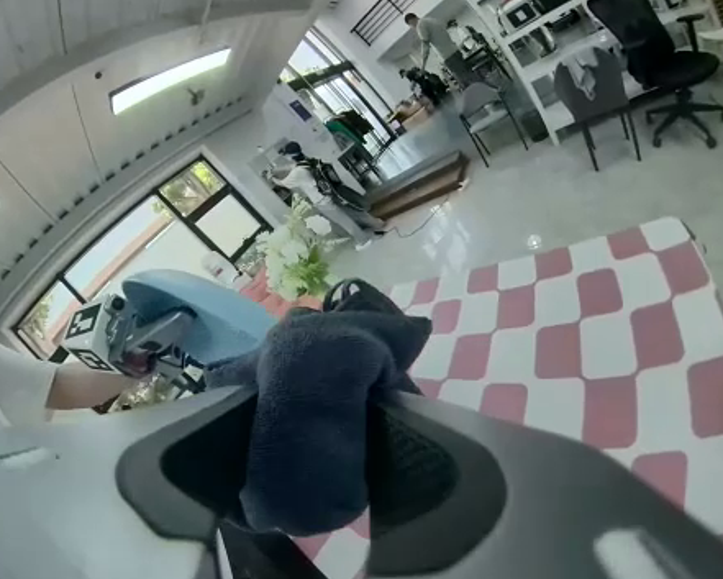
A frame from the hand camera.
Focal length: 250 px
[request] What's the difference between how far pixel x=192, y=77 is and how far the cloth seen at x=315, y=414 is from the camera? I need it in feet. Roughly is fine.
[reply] The depth gap between the cloth seen at x=315, y=414 and the farther pixel x=192, y=77 is 5 feet.
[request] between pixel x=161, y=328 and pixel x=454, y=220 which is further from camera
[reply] Given pixel x=161, y=328 and pixel x=454, y=220, the farther one from the lens is pixel x=454, y=220.
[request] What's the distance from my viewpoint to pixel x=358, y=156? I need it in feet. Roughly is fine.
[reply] The distance from the camera to pixel x=358, y=156 comes out to 14 feet.
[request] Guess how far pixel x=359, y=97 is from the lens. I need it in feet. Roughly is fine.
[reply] The z-distance from the camera to pixel x=359, y=97 is 15 feet.
